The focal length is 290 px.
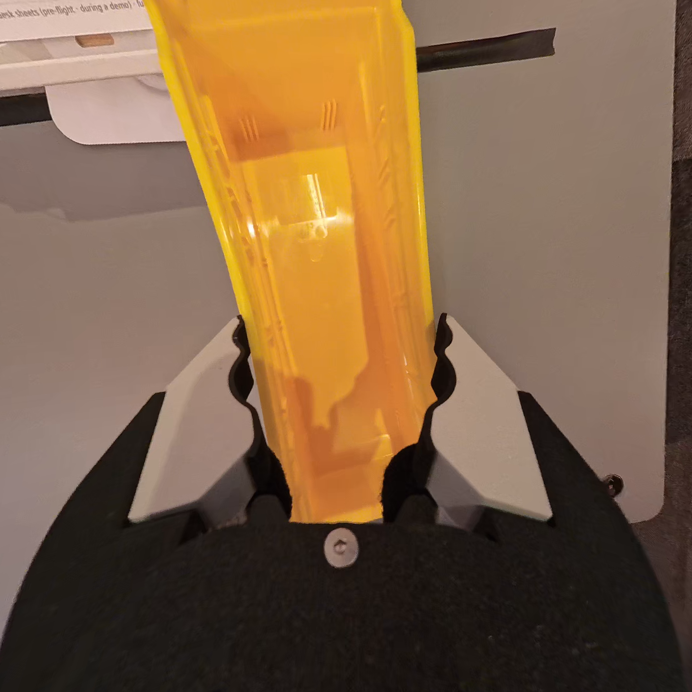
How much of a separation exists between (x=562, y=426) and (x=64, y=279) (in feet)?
1.965

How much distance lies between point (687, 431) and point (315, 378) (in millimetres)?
1624

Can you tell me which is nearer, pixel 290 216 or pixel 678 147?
pixel 290 216

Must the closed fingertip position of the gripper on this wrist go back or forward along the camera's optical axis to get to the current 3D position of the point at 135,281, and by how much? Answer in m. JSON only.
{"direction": "forward", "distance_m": 0.156}

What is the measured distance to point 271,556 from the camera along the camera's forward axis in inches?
1.91

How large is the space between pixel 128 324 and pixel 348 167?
0.280m

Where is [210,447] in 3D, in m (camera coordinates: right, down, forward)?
(-0.033, 0.025, 0.071)

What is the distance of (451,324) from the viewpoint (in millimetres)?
121

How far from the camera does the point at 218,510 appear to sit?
0.063 meters

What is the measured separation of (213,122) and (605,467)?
0.548m

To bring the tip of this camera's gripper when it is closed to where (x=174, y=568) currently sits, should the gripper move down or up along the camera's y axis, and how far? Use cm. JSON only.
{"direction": "down", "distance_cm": 5.1}

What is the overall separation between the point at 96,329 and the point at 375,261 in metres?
0.311

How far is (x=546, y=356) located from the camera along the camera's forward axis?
35.4 centimetres

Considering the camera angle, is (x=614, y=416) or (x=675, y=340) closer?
(x=614, y=416)

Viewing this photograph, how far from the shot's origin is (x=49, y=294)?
30.4cm

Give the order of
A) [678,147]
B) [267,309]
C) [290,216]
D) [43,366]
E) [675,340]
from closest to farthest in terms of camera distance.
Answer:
1. [267,309]
2. [290,216]
3. [43,366]
4. [678,147]
5. [675,340]

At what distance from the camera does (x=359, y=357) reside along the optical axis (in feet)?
0.777

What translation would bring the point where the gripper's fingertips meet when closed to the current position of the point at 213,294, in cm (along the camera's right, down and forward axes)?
(-14.4, -4.2, 16.4)

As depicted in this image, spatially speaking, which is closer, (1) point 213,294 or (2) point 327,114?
(2) point 327,114

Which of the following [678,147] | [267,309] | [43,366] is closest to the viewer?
[267,309]

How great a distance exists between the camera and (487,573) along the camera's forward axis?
1.84 inches

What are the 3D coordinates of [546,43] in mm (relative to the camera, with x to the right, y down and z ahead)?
(207, -312, 300)

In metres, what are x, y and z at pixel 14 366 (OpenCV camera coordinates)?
(-0.357, 0.022, 0.313)

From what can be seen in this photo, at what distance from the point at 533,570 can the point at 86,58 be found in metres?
0.286

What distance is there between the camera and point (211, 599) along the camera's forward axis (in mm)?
44

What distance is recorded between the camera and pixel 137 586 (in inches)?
1.83

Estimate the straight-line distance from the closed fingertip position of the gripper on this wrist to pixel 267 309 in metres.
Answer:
0.056
